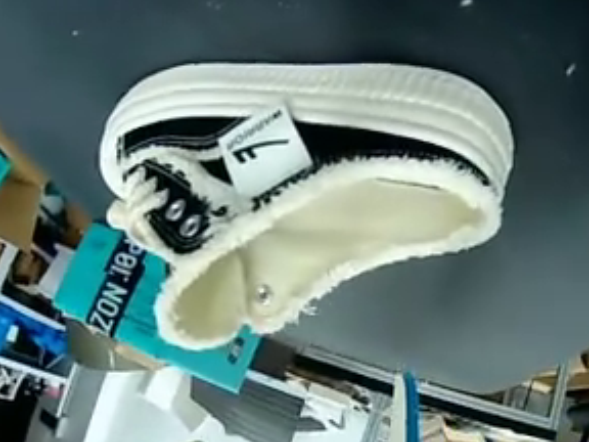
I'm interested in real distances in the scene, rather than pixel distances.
How much distance lies between the spot at (291,258) and the spot at (72,267), point to point?
Answer: 19.6 in
Could you work out the distance between the spot at (313,361) and the spot at (289,264)?
Answer: 52.5 in
Estimate depth: the spot at (291,258).
Answer: 9.1 in
How far away does the spot at (307,101) sit from the point where this was shot?
Answer: 7.1 in
What's the distance to the spot at (289,264) from the camera position?
Answer: 9.1 in
What's the z-distance of the spot at (326,174) from the camera?
Answer: 6.4 in
